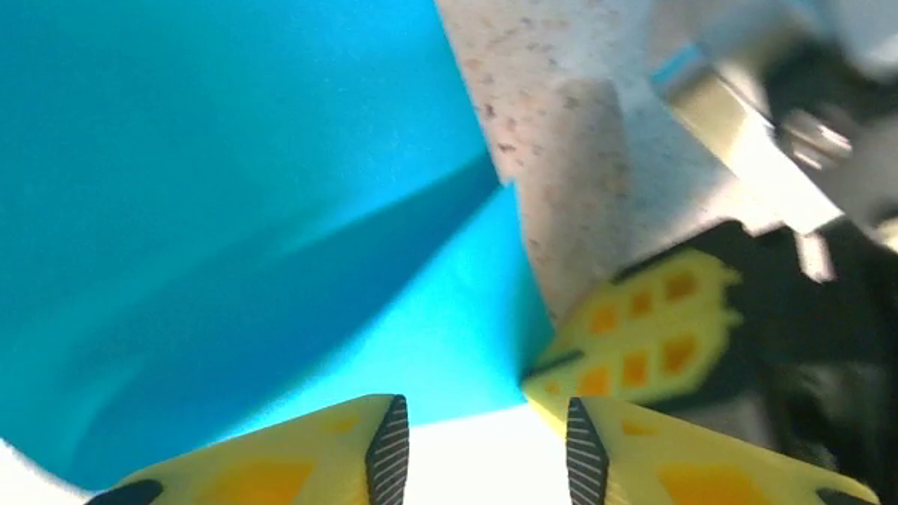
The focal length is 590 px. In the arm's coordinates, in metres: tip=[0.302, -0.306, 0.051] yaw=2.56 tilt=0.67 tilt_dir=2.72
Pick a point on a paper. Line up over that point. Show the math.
Paper: pixel (225, 149)
Where the gripper would land: (371, 315)
Gap right in the image ≈ -0.023 m
Gap up in the image ≈ 0.040 m
Image right, in the arm's axes = (cos(yaw), sin(yaw)) = (cos(2.56), sin(2.56)) = (-0.836, 0.549)
Image up, in the arm's axes = (-sin(yaw), cos(yaw)) = (-0.549, -0.836)
Move = gap right × image right + gap up × image up = -0.023 × (-0.836, 0.549) + 0.040 × (-0.549, -0.836) = (-0.003, -0.046) m
New position = tip + move = (0.302, -0.306) + (-0.003, -0.046) = (0.299, -0.352) m
Distance to move = √((-0.003)² + (-0.046)²) = 0.046 m
Lined up to begin with (within 0.02 m)? 0.046 ≥ 0.02, so no
